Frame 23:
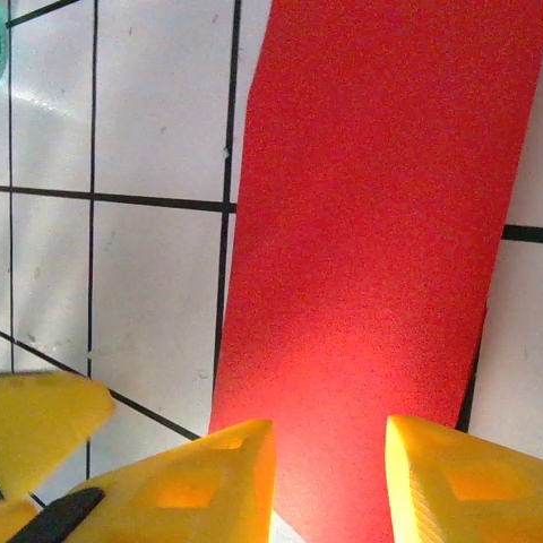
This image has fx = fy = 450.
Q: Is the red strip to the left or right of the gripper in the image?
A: right
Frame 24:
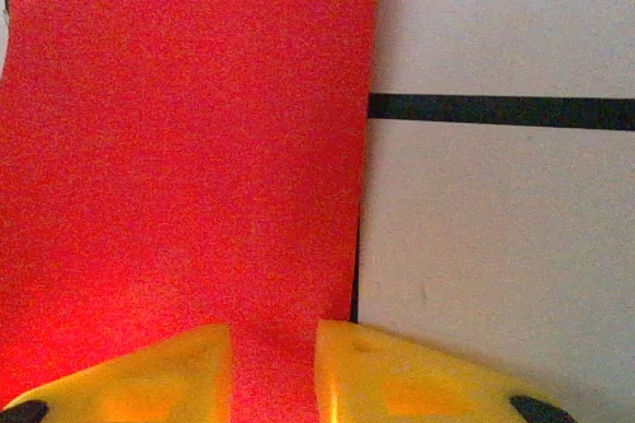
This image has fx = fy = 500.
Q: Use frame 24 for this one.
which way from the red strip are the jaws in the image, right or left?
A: right
